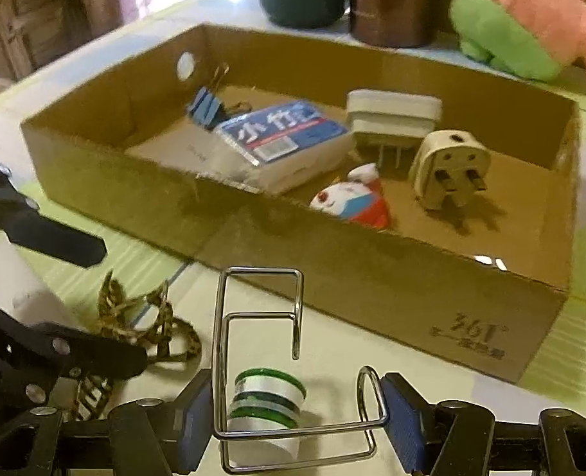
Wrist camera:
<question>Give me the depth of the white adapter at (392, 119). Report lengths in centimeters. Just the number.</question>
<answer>31.1</answer>
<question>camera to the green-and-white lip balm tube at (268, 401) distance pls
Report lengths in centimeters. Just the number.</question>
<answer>17.9</answer>
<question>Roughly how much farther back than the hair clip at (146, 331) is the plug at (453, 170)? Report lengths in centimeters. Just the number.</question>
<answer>5.6</answer>
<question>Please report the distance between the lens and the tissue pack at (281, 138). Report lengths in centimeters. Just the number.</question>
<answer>30.5</answer>
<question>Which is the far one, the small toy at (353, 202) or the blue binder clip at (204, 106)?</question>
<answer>blue binder clip</answer>
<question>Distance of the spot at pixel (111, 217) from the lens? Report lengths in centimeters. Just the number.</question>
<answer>29.3</answer>
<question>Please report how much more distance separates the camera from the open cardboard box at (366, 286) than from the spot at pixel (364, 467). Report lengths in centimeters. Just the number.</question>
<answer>3.2</answer>
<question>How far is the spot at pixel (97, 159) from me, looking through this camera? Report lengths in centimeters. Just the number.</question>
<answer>26.0</answer>
